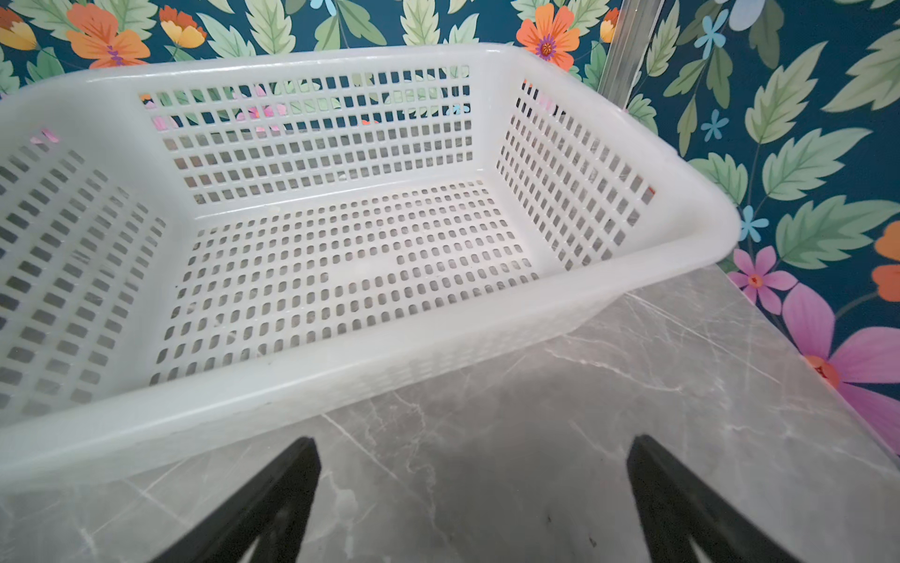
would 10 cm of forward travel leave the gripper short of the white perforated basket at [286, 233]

Yes

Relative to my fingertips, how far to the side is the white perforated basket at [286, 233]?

15.3 cm left

